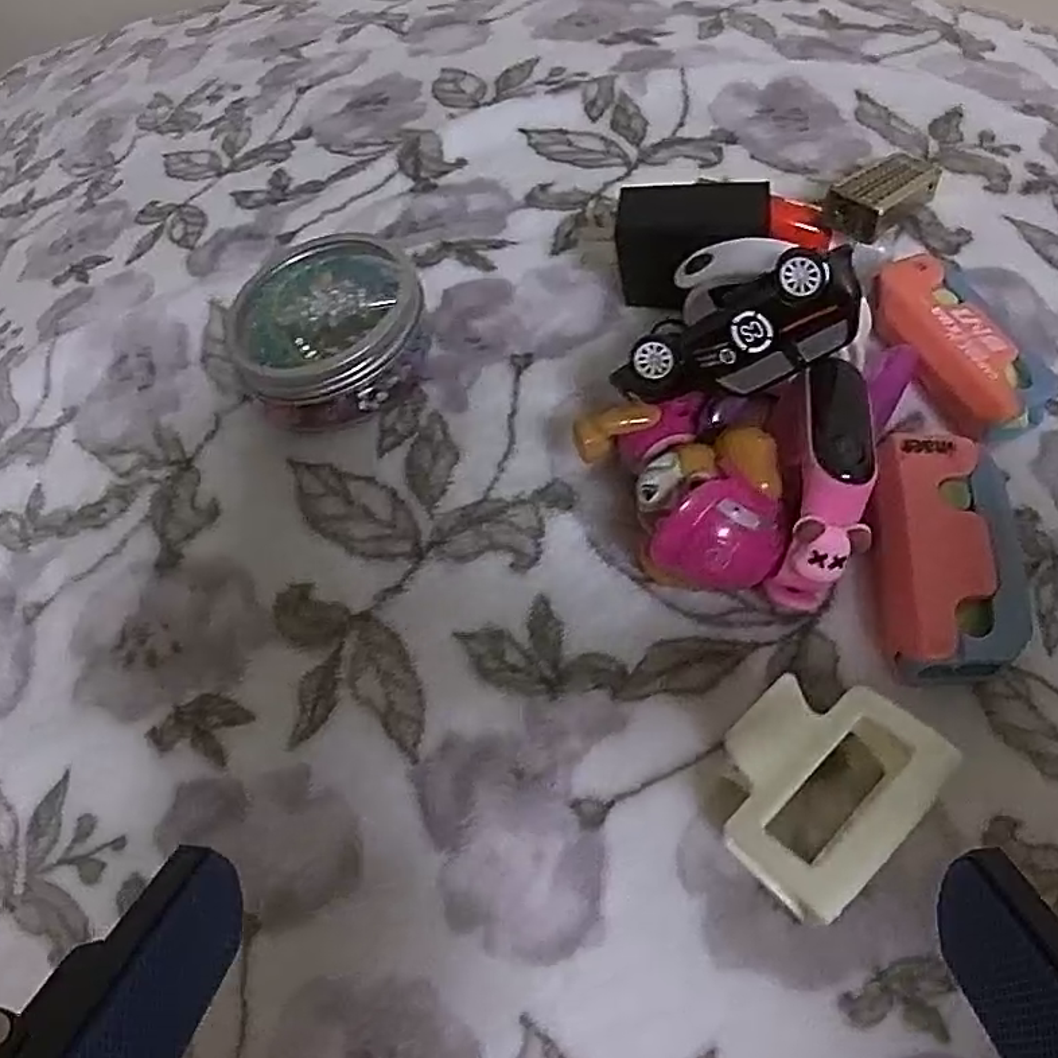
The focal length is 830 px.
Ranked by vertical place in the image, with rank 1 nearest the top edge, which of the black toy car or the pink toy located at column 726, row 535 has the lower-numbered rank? The black toy car
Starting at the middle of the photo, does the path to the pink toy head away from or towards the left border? Away from
